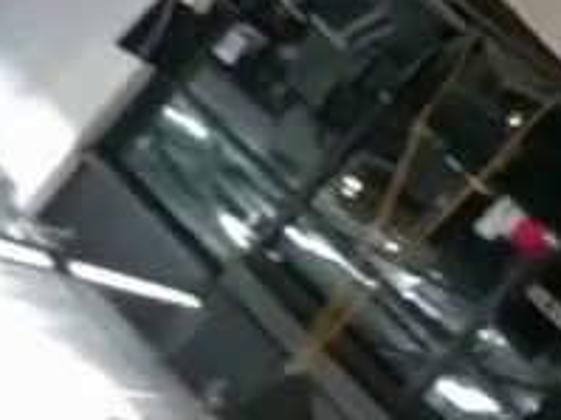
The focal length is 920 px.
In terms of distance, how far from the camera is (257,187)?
15.900ft

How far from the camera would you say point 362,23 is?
4676 millimetres

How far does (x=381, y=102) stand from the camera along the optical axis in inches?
181.56

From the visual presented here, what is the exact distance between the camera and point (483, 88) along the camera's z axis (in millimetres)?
4420

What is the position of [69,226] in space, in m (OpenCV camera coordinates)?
(-1.098, 0.099, 5.244)

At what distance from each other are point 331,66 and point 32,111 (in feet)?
4.892

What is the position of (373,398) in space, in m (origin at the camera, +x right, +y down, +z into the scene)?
(0.470, 0.945, 4.576)

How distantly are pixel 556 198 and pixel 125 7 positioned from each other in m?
2.260

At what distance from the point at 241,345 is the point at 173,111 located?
1.266 m

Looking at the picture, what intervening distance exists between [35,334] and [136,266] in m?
0.645

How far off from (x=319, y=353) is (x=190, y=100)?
147.7 cm

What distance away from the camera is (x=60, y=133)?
16.127ft

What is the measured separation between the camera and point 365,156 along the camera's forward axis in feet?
15.203

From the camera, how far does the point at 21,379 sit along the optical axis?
4.336 meters

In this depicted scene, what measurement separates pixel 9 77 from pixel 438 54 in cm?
208.5

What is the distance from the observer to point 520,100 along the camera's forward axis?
4.345 m

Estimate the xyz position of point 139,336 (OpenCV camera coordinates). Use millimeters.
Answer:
(-730, 686, 5143)

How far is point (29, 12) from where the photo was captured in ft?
15.530
